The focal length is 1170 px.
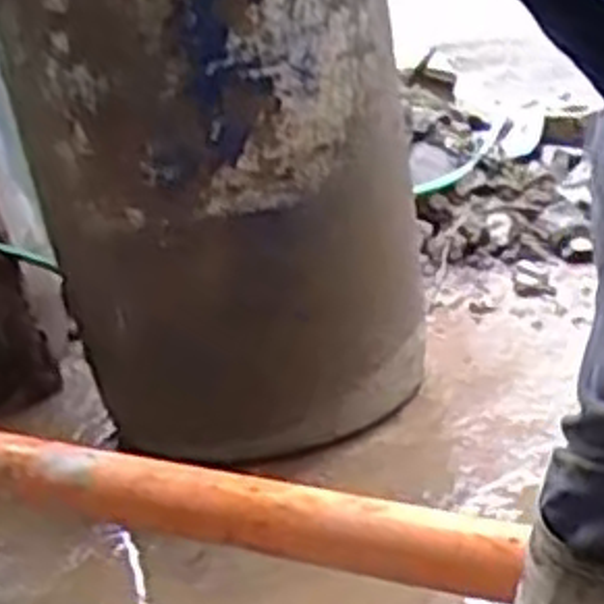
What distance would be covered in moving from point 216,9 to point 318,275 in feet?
1.246

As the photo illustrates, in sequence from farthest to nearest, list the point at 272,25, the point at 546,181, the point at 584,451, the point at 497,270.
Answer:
the point at 546,181, the point at 497,270, the point at 272,25, the point at 584,451

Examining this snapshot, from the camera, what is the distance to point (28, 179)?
2.305 meters

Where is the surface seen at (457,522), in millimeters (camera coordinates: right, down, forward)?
(154, 218, 1138)

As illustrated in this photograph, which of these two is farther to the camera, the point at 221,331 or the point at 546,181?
the point at 546,181

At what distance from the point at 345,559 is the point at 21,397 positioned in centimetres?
99.9

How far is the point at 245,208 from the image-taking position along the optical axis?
5.473 feet

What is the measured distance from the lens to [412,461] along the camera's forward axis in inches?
68.99

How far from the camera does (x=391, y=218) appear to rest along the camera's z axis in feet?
5.717

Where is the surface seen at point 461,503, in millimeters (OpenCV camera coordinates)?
(221, 279, 1592)

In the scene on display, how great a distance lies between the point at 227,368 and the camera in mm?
1751

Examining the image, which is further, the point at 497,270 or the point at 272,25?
the point at 497,270

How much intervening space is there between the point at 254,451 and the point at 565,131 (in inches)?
56.57

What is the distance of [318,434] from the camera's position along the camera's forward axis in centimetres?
177.2

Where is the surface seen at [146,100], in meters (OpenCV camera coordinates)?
(-0.202, -0.264, 1.625)

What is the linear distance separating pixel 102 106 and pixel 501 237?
108.1cm

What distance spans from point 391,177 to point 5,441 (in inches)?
26.92

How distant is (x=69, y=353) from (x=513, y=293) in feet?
2.866

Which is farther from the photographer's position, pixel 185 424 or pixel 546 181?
pixel 546 181

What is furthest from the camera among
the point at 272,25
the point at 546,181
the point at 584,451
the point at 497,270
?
the point at 546,181

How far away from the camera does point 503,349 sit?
2068mm

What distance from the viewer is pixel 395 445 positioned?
1.781 meters

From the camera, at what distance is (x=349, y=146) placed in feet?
5.514
